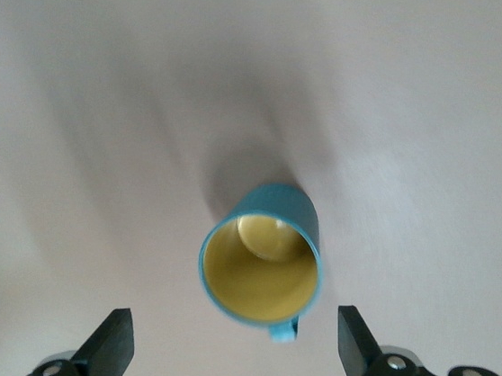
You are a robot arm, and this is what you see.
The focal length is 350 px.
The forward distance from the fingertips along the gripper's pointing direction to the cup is 132 millimeters.
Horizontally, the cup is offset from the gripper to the right.
